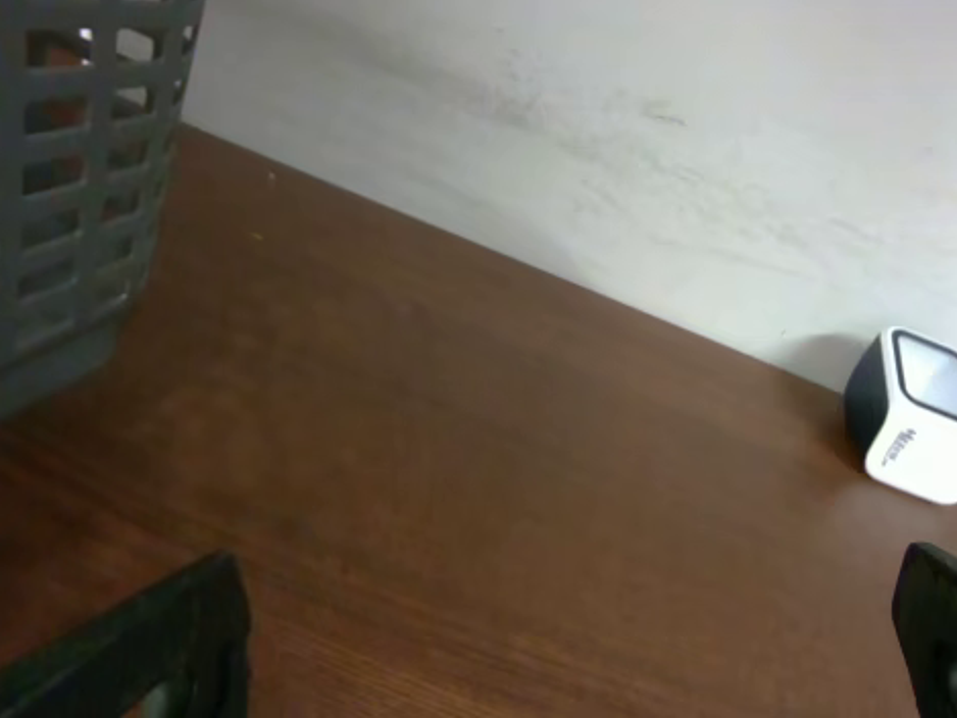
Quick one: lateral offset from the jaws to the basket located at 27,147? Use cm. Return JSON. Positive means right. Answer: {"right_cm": -18.7}
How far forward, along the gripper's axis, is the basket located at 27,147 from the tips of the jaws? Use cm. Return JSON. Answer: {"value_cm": 16.0}
